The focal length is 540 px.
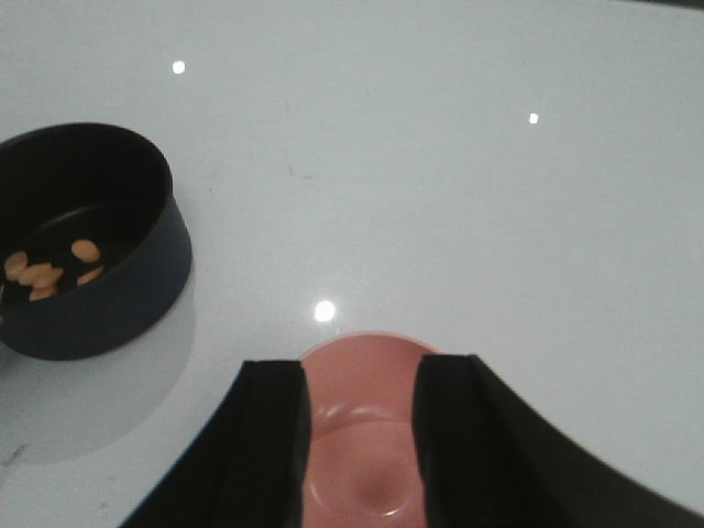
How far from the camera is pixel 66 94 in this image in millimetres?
625

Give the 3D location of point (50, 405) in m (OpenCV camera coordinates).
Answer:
(-0.209, 0.108, 0.382)

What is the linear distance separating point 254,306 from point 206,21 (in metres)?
0.464

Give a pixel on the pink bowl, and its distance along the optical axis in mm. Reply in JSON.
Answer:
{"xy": [362, 441], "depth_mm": 344}

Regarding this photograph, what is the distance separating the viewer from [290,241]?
47.4 cm

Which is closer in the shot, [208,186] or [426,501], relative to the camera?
[426,501]

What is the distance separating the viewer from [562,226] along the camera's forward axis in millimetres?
479

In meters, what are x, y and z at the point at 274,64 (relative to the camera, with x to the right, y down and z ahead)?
(-0.090, -0.225, 0.653)

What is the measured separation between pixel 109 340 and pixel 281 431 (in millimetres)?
340

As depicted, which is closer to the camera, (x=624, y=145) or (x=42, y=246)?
(x=42, y=246)

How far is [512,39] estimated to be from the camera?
0.671m

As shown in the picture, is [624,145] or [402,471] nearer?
[402,471]

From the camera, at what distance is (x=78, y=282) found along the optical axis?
0.434m

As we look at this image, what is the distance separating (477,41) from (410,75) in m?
0.111

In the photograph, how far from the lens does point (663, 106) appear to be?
0.581m

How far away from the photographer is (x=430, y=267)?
0.452m

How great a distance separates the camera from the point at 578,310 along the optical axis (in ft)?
1.386

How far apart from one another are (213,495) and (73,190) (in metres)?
0.455
